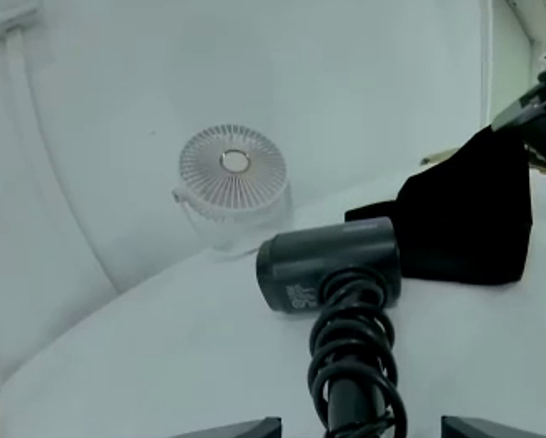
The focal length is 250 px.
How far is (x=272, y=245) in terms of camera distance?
0.754ft

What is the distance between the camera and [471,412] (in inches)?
3.52

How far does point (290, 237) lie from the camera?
0.230 meters

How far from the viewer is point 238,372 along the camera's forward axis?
0.638 feet

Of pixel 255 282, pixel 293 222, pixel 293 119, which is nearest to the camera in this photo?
pixel 255 282

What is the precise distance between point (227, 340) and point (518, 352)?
10.25 inches

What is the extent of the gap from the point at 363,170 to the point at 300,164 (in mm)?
245

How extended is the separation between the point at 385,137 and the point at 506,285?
29.06 inches

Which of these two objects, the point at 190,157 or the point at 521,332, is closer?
the point at 521,332

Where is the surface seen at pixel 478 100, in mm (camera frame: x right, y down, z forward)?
(1140, -828, 1218)

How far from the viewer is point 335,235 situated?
8.24 inches

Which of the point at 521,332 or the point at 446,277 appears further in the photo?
the point at 446,277

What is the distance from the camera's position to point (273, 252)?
0.222 meters

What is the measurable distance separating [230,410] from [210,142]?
1.084ft

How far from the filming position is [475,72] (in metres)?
1.142

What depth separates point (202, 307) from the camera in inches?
11.89

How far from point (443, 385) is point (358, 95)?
0.777m

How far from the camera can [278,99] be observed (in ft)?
1.937

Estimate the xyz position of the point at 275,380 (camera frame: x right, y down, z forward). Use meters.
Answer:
(-0.006, 0.122, 0.174)

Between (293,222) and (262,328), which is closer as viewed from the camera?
(262,328)

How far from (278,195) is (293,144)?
31.0cm

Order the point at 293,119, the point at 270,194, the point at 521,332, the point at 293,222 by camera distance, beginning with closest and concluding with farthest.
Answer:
1. the point at 521,332
2. the point at 270,194
3. the point at 293,222
4. the point at 293,119

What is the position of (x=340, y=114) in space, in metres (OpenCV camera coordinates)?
(0.166, -0.294, 0.694)
